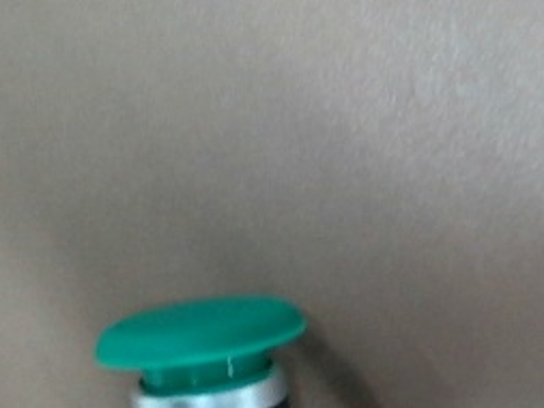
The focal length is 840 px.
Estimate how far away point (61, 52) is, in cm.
17.2
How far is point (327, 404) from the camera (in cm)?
17.2
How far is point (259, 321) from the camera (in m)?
0.148
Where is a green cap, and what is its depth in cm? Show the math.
Location: (201, 344)
Opposite edges: (97, 361), (302, 332)
Size in pixels = √((302 − 97)² + (361 − 332)²) = 207 px
True size ≈ 3.6 cm
Depth = focal length × true size / size in pixels = 840 × 3.6 / 207 = 14.6 cm
